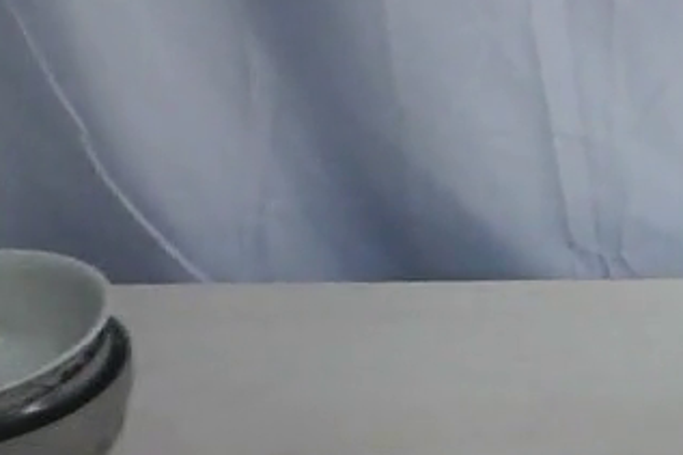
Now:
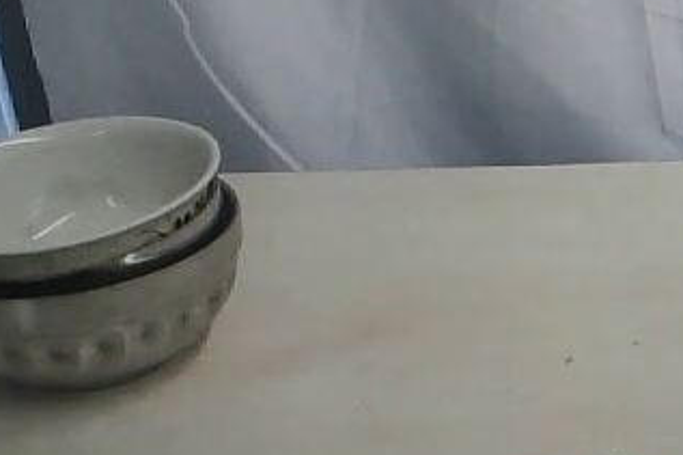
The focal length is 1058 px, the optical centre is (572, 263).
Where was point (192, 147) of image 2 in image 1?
[83, 287]
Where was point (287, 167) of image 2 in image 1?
[189, 276]
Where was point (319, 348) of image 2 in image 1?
out of view
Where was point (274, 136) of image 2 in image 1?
[176, 245]
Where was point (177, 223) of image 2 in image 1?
[66, 374]
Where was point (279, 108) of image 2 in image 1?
[179, 215]
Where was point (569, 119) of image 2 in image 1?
[477, 232]
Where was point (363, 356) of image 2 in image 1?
out of view
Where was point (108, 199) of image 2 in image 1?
out of view
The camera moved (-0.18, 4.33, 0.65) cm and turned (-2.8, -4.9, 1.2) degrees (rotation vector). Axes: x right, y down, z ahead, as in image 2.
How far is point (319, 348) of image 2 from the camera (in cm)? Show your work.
In image 1: out of view, so can't triangulate
Depth ≈ 49.8 cm
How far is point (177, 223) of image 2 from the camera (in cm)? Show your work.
In image 1: (66, 374)
Lens distortion: small
Without the rotation = (66, 374) rotated by (2.8, 4.9, -1.2) degrees = (177, 328)
Disparity in y = 328 - 223 = 105 px
Pixels from centre = 328 - 263 = 65 px
Depth = (focal length · move down - pixels from centre · move ahead) / disparity = (1058 · 4.33 - 65 · 0.65) / 105 = (4581.14 - 42.25) / 105 = 4538.89 / 105 = 43.2 cm
